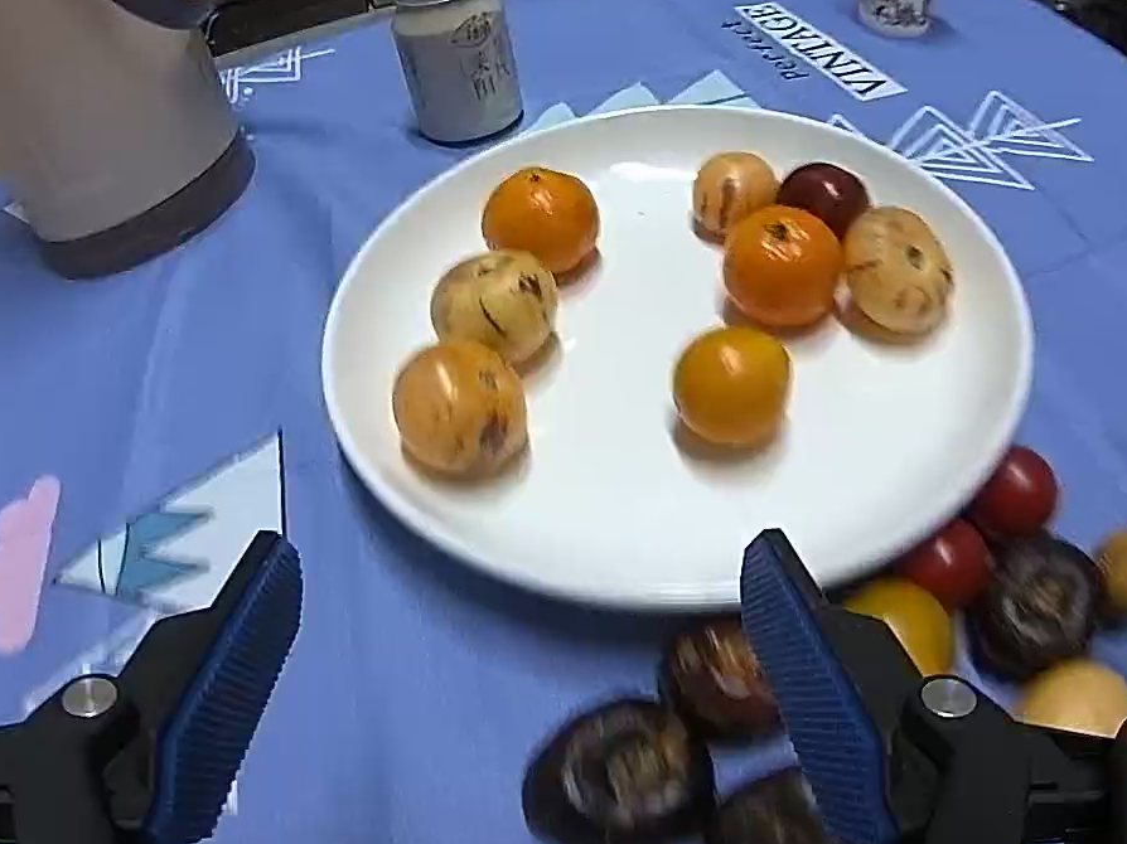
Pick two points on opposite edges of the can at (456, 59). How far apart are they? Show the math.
Real span ≈ 6.4 cm
Endpoints: (403, 74), (511, 44)
Apparent span = √((511 - 403)² + (74 - 44)²) = 112 px
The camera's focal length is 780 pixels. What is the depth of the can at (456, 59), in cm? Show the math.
Distance = focal length · real span / apparent span = 780 · 6.4 / 112 = 44.6 cm
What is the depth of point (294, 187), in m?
0.45
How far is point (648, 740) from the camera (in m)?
0.17
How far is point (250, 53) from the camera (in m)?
1.32
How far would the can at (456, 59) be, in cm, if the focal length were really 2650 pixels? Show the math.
Distance = focal length · real span / apparent span = 2650 · 6.4 / 112 = 151.4 cm
